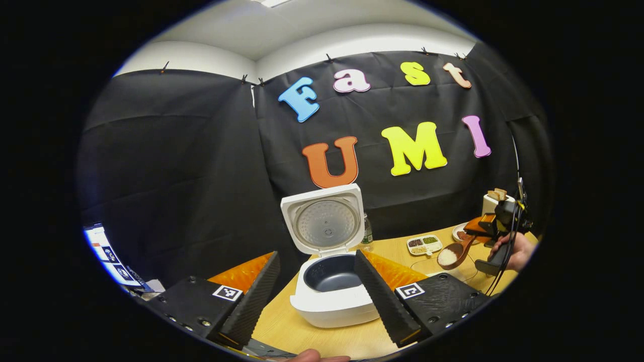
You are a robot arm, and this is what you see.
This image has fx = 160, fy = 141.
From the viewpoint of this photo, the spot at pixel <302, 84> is 0.853m away.
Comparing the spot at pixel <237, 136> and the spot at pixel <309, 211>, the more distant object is the spot at pixel <237, 136>.
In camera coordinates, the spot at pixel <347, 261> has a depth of 0.444m.
